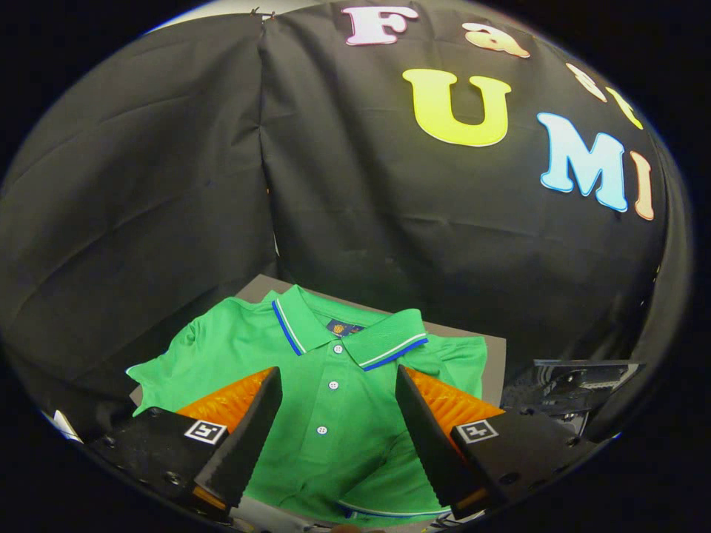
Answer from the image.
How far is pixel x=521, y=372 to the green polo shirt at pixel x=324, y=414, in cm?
Roughly 113 centimeters.
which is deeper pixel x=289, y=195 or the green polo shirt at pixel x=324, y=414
Pixel x=289, y=195 is the more distant one.
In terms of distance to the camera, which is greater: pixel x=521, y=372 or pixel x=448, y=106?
Pixel x=521, y=372, I'd say.
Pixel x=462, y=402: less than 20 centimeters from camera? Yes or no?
Yes
